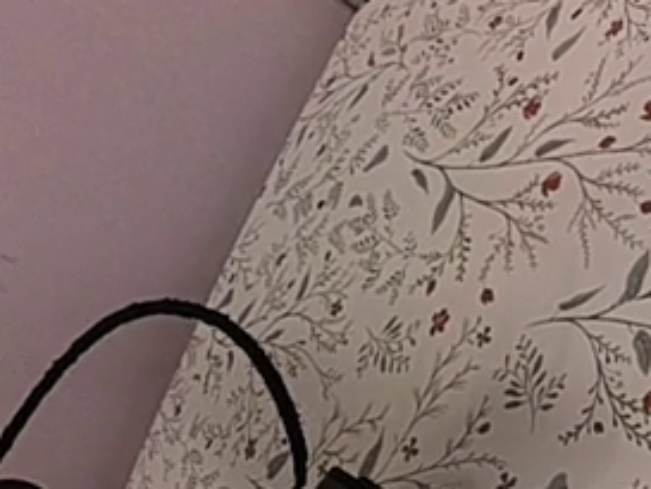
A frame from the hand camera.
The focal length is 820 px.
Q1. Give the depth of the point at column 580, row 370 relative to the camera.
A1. The depth of the point at column 580, row 370 is 14.4 inches.

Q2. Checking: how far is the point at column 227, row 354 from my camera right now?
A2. The distance between the lens and the point at column 227, row 354 is 28.5 inches.

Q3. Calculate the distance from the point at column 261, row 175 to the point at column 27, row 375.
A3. Measured point to point, the point at column 261, row 175 and the point at column 27, row 375 are 13.0 inches apart.

